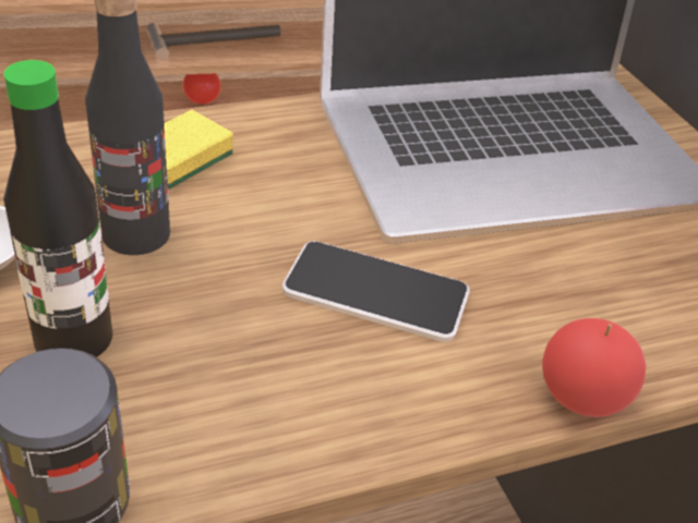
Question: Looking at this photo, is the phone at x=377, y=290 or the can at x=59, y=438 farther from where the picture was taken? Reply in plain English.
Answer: In this photo, of the phone at x=377, y=290 and the can at x=59, y=438, the more distant one is the phone.

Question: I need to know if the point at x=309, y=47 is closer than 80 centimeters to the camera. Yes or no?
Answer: no

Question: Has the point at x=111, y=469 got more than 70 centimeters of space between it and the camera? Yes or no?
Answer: no

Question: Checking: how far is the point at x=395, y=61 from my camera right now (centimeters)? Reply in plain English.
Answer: The z-distance from the camera to the point at x=395, y=61 is 95.6 centimeters.

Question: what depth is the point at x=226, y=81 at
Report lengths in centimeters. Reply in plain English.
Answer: Seen from the camera, the point at x=226, y=81 lies at a depth of 202.1 centimeters.

